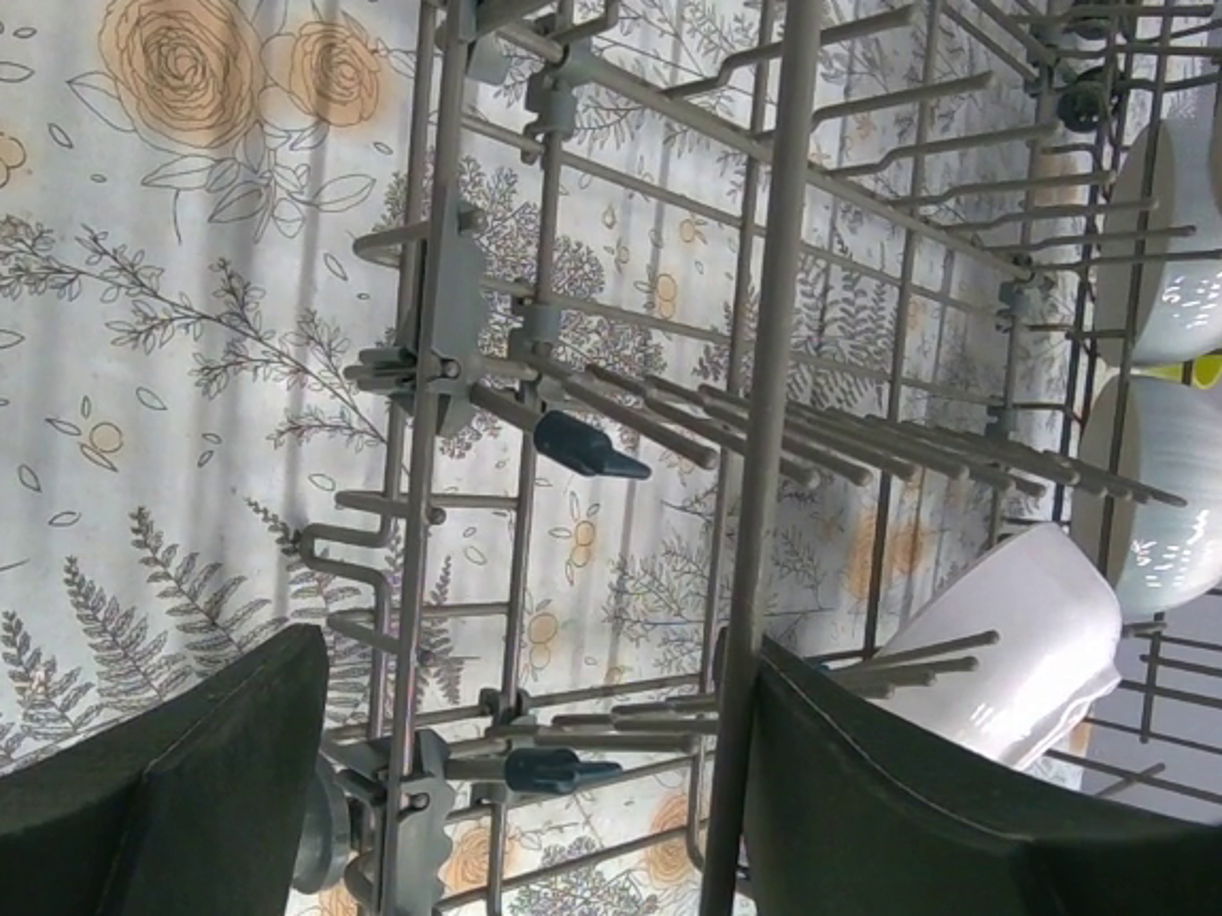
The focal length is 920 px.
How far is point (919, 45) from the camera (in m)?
0.423
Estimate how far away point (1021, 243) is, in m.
0.451
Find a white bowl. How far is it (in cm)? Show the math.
Location: (1031, 594)
Endpoints: (944, 589), (1065, 721)
Span in the image = √((1065 - 944)² + (721 - 589)²) = 179 px
Physical span ≈ 6.0 cm
Depth = focal length × physical span / span in the image = 920 × 6.0 / 179 = 30.8 cm
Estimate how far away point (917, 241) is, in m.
0.435
